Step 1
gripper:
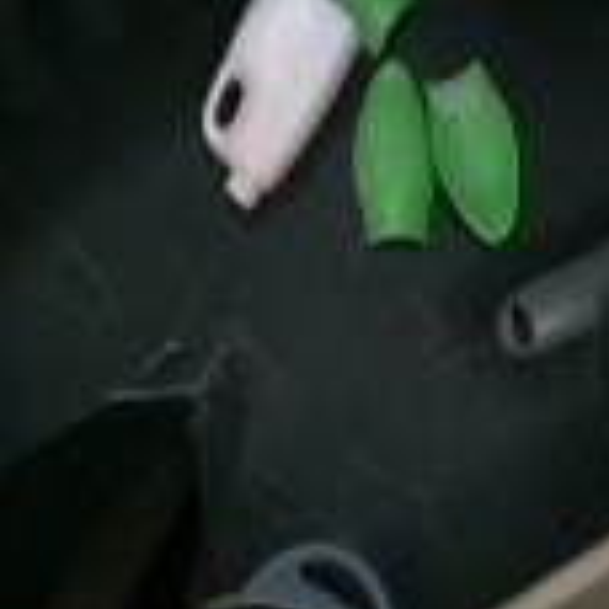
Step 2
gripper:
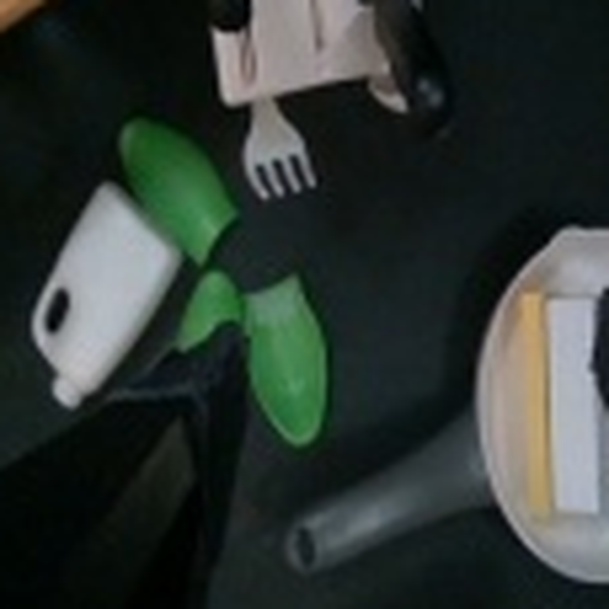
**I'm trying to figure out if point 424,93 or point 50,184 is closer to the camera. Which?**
Point 424,93, it seems.

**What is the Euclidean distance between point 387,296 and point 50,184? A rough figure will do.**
Straight line: 16 cm.

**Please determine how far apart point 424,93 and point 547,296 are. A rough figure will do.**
Best guess: 15 cm.

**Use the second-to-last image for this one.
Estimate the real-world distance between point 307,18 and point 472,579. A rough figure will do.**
18 cm

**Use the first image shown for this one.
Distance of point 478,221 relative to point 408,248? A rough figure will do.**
Around 3 cm, point to point.

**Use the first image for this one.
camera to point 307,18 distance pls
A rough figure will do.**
Approximately 32 cm.

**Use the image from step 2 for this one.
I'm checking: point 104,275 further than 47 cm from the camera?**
No

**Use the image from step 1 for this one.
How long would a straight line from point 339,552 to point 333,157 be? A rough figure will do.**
12 cm or so.

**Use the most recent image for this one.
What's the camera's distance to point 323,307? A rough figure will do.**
39 cm.

